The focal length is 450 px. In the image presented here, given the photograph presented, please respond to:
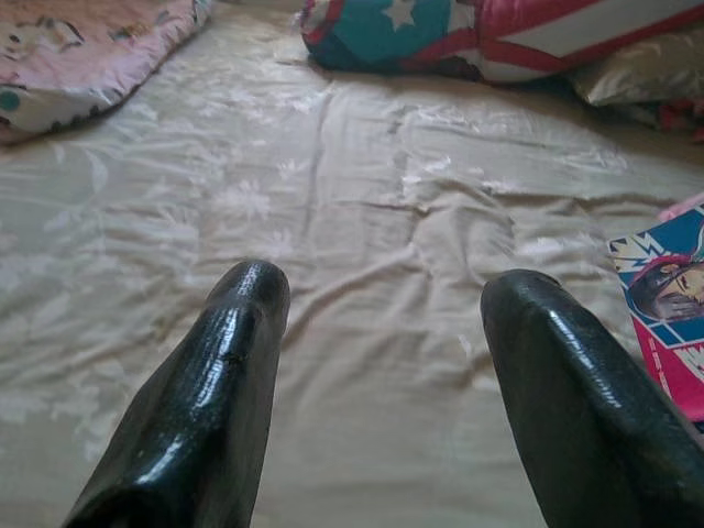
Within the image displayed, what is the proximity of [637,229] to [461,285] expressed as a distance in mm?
355

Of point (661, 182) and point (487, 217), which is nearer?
point (487, 217)

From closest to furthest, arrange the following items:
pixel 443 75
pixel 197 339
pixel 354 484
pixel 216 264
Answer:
1. pixel 197 339
2. pixel 354 484
3. pixel 216 264
4. pixel 443 75

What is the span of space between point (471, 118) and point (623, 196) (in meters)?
0.324

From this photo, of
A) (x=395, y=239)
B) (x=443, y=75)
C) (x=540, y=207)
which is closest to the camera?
(x=395, y=239)

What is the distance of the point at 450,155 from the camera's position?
2.579 feet

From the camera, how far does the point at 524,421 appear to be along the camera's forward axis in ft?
0.281

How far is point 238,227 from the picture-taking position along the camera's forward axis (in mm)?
576

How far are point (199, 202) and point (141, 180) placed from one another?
0.097m

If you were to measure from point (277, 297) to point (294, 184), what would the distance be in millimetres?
587

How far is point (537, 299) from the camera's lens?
0.081 metres

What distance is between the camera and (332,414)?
0.397 metres

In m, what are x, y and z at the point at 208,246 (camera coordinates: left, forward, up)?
(0.174, 0.540, 0.021)

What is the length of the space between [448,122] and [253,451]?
88.3 centimetres

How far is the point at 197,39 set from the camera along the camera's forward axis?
105.2cm

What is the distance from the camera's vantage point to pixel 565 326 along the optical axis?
0.072m

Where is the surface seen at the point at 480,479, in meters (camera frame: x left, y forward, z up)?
(-0.107, 0.367, -0.180)

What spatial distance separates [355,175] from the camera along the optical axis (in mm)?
704

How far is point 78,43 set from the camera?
34.95 inches

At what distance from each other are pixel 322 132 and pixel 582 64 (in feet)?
1.949

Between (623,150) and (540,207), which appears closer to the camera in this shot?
(540,207)

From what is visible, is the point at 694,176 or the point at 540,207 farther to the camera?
the point at 694,176

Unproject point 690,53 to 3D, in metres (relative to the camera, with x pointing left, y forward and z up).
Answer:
(-0.653, 0.842, 0.406)
